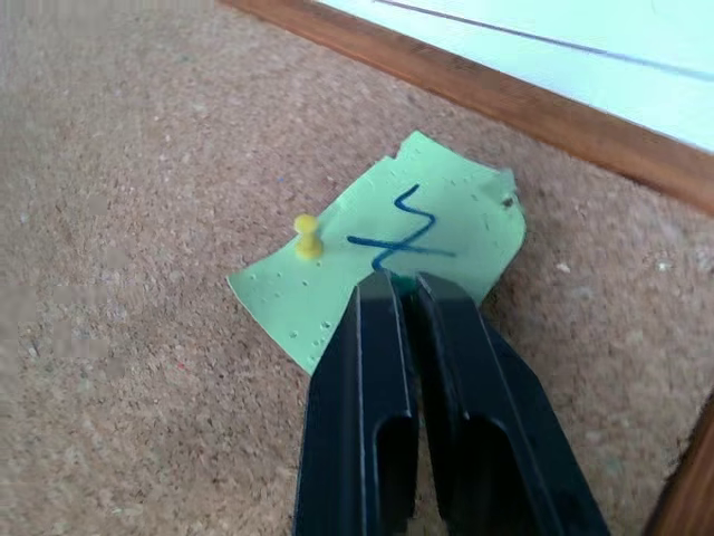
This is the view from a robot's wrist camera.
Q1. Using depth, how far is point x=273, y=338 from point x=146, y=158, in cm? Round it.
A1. approx. 8 centimeters

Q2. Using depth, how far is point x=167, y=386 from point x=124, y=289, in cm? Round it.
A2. approx. 3 centimeters

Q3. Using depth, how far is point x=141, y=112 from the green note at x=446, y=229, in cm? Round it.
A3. approx. 12 centimeters

